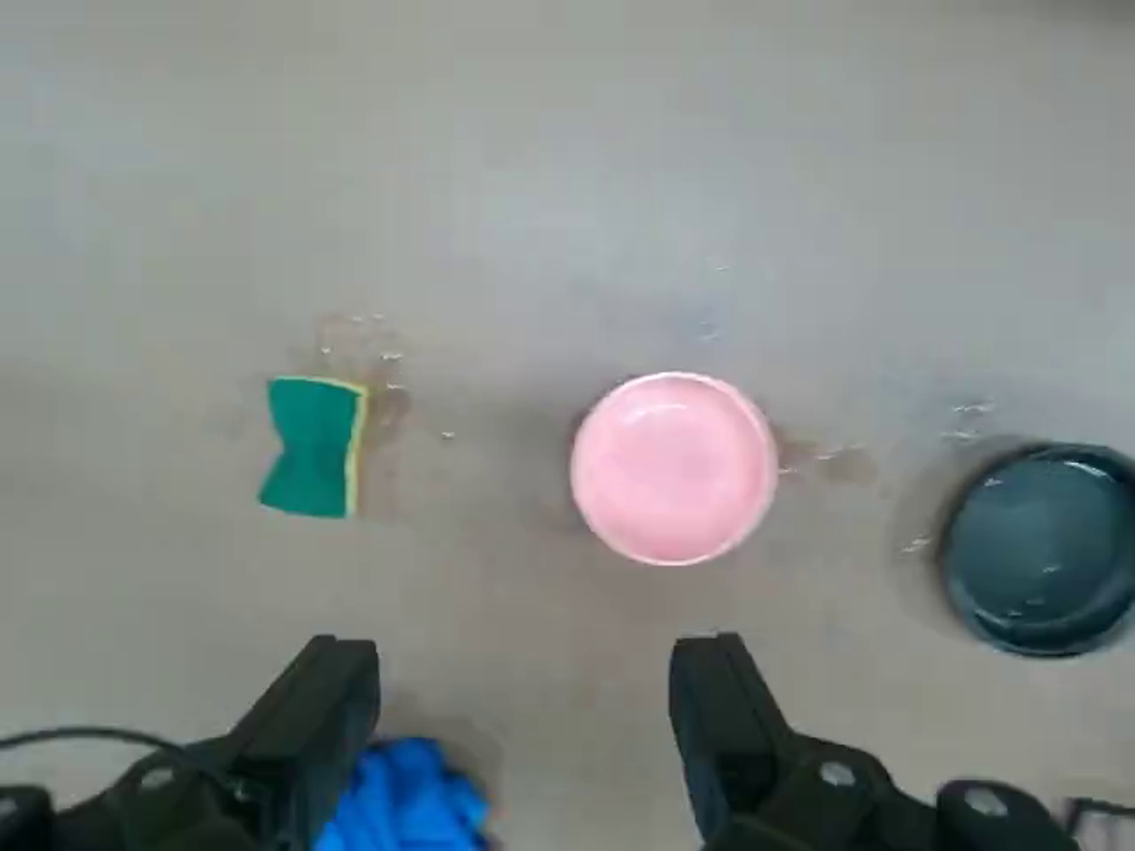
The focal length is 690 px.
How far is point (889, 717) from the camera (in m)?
0.550
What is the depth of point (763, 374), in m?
0.507
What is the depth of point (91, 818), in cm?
8.6
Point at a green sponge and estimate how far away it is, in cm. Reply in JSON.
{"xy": [316, 412], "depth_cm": 49.8}
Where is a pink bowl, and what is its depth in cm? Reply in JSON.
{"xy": [676, 452], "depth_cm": 50.6}
